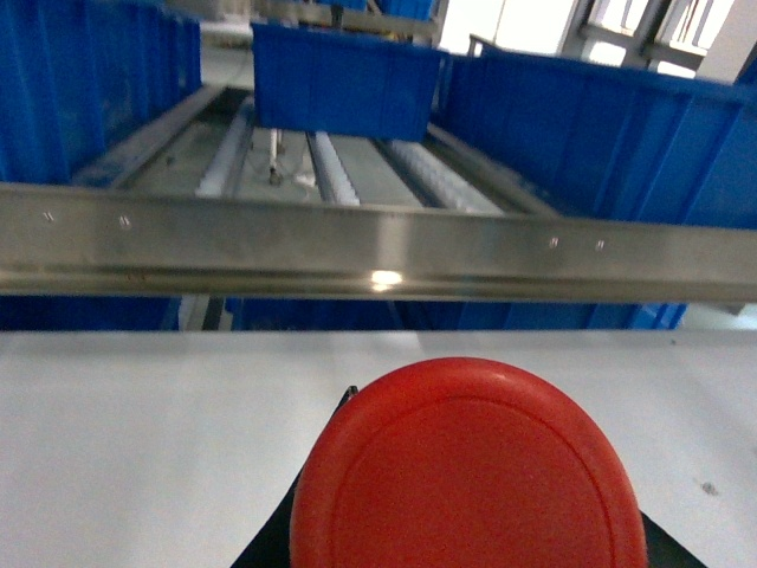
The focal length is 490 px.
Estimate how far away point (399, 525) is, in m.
0.07
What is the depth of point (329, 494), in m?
0.07
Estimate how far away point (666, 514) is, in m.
0.44
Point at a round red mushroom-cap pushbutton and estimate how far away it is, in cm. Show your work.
Position in the image: (461, 462)
Edges: (306, 463), (620, 463)
Size in the image = 620 - 306 = 314 px
True size ≈ 4.5 cm
Distance = focal length × true size / size in the image = 490 × 4.5 / 314 = 7.0 cm
